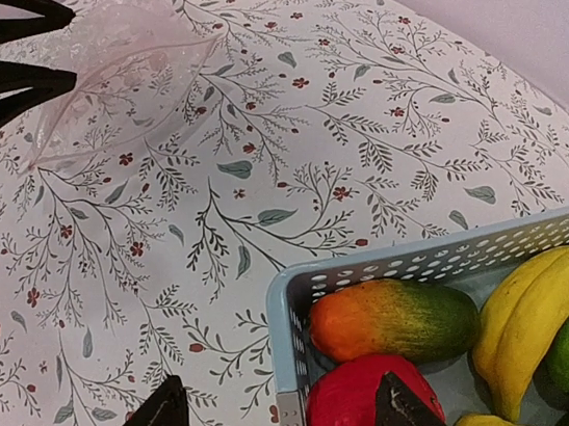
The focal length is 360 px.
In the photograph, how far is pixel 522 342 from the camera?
0.555 feet

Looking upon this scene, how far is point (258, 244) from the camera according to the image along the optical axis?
0.282 metres

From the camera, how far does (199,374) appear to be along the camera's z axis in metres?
0.238

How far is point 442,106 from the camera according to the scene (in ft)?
1.099

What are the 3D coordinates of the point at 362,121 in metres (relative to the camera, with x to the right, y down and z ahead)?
(0.076, -0.089, 0.332)

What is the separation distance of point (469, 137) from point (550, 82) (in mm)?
179

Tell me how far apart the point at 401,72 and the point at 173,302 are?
331 mm

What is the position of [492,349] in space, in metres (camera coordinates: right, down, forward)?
(0.138, 0.090, 0.195)

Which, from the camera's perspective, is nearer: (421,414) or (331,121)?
(421,414)

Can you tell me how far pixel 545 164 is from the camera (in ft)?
0.964

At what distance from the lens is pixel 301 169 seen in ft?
1.021

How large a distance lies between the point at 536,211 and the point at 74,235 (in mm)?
437

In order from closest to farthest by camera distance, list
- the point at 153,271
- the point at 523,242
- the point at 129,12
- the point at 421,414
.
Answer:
the point at 421,414, the point at 523,242, the point at 153,271, the point at 129,12

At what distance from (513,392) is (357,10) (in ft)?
1.532

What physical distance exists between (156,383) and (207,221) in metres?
0.140

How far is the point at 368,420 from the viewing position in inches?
5.64

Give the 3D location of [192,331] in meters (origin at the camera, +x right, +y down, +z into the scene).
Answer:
(-0.069, 0.090, 0.253)

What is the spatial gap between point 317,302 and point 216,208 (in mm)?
139

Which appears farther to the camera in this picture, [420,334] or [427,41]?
[427,41]

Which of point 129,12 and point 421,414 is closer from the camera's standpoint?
point 421,414

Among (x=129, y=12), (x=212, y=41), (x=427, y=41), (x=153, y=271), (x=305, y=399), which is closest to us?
(x=305, y=399)

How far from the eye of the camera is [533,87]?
34.5 cm

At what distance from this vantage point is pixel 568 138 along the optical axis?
30.6cm
